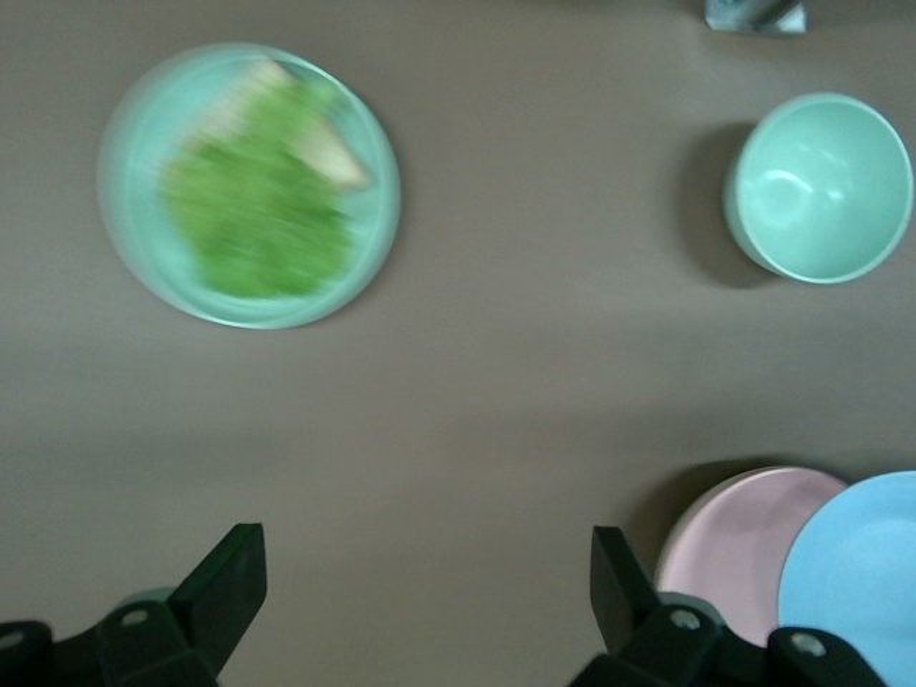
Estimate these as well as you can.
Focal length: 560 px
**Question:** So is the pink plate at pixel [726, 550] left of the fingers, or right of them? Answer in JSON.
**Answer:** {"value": "right"}

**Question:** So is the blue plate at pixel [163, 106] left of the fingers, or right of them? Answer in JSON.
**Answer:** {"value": "left"}

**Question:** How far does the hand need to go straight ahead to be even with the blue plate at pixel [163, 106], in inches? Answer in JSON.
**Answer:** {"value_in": 9.7}

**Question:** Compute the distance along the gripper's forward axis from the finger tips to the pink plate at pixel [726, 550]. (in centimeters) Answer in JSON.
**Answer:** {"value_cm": 26.3}

